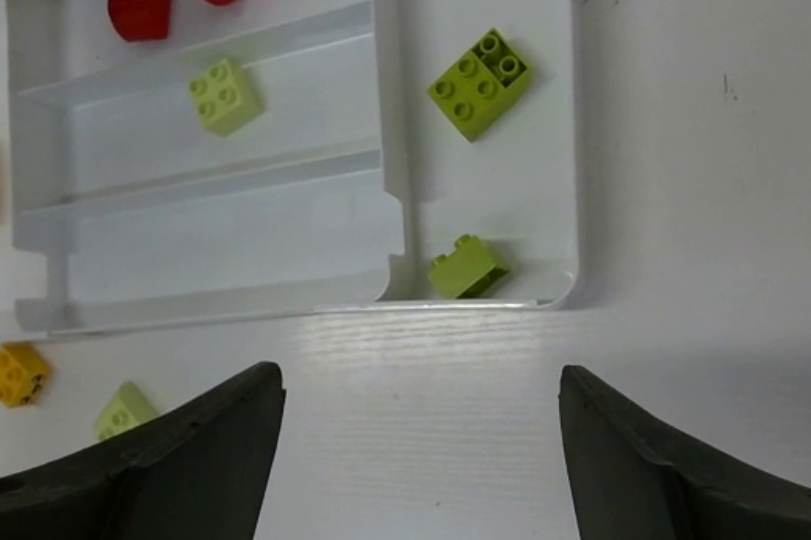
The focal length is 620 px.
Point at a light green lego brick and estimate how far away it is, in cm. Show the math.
Pixel: (129, 410)
Endpoints: (97, 420), (144, 398)
Span in pixels = √((144 − 97)² + (420 − 398)²) = 52 px
Physical span ≈ 3.5 cm
Distance = focal length × physical span ÷ span in pixels = 620 × 3.5 ÷ 52 = 41.7 cm
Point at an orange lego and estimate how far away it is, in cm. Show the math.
Pixel: (16, 375)
Endpoints: (0, 400), (34, 349)
Span in pixels = √((34 − 0)² + (400 − 349)²) = 61 px
Physical span ≈ 3.9 cm
Distance = focal length × physical span ÷ span in pixels = 620 × 3.9 ÷ 61 = 39.6 cm
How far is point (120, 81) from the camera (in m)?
0.403
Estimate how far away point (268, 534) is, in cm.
37.0
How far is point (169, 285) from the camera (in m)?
0.395
